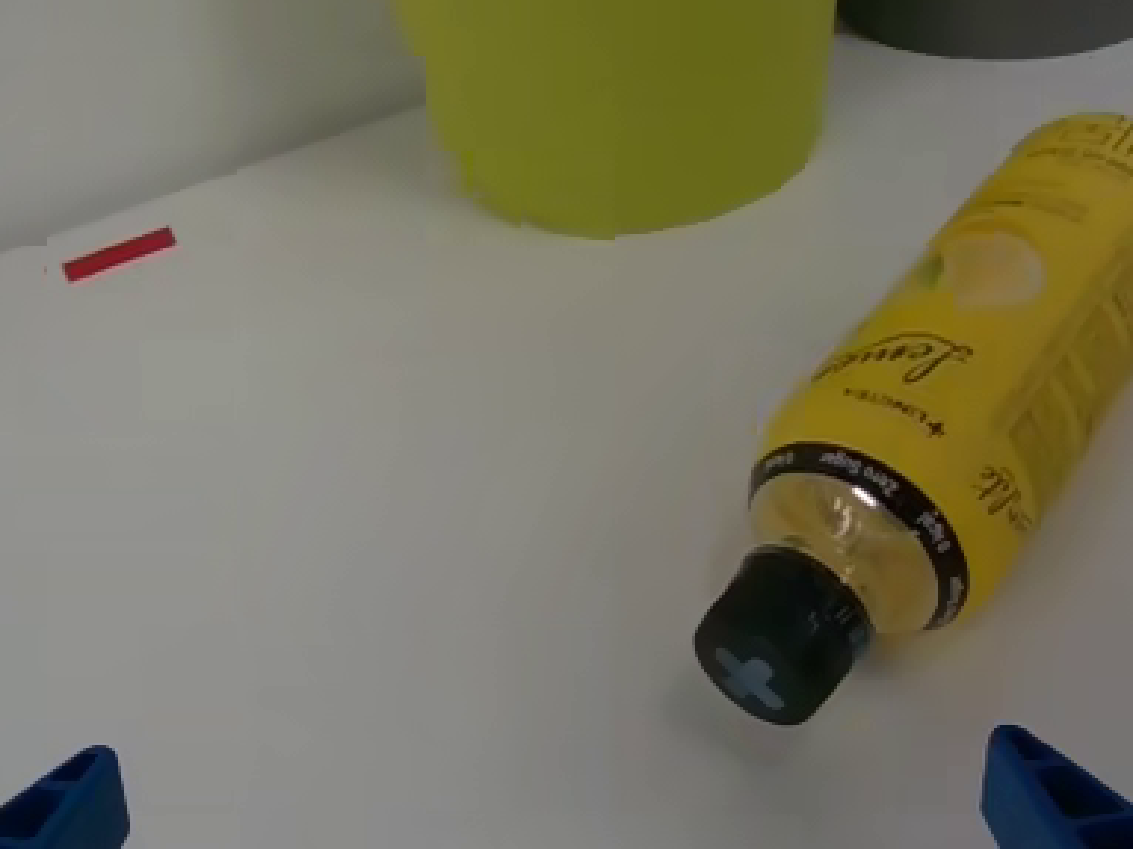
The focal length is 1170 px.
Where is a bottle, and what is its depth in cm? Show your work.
Location: (915, 471)
Edges: (843, 347), (1057, 490)
Span in pixels = sqrt((1057 - 843)^2 + (490 - 347)^2) = 257 px
True span: about 5.8 cm
Distance from the camera = focal length * true span / span in pixels = 1170 * 5.8 / 257 = 26.4 cm
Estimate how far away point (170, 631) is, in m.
0.316
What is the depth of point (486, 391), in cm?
37.6
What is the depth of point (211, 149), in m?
0.520
